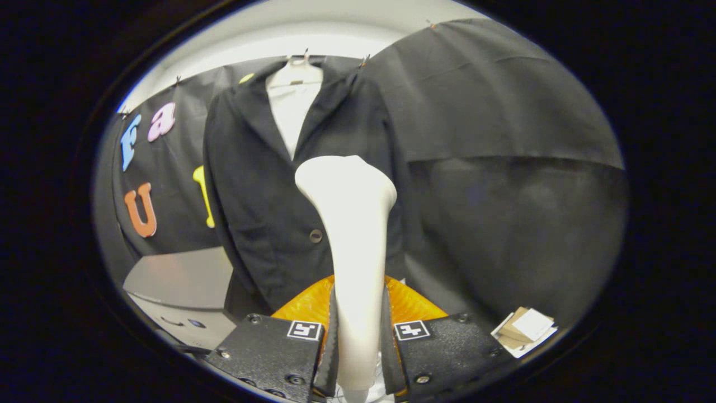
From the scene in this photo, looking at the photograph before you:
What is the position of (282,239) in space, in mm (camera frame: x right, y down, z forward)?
(-155, 76, 316)

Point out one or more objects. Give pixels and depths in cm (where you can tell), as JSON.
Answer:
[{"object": "dark jacket", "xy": [263, 196], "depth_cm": 30.1}, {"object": "white hanger", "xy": [297, 69]}, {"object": "grey box", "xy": [179, 280]}, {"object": "garment steamer", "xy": [349, 224]}]

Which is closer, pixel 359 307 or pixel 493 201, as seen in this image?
pixel 359 307

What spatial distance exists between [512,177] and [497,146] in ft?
0.348

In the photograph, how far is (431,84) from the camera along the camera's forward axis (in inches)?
18.21

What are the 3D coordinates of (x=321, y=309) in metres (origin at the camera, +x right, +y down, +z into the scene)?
(-0.024, 0.070, 0.086)

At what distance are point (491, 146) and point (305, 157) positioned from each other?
0.475 metres

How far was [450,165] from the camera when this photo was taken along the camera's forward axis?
52.2cm

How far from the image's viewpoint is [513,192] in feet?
1.193

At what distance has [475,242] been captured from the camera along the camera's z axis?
1.649 feet

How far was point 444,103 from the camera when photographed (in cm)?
45.4

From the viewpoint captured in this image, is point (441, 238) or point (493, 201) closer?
point (493, 201)

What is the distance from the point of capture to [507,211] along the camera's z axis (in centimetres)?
39.0

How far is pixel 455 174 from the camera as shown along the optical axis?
1.695ft

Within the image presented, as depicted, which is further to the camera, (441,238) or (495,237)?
(441,238)

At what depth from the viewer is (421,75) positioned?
1.576 feet

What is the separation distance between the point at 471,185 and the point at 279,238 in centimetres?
53.8

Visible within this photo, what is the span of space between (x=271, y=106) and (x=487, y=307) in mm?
974
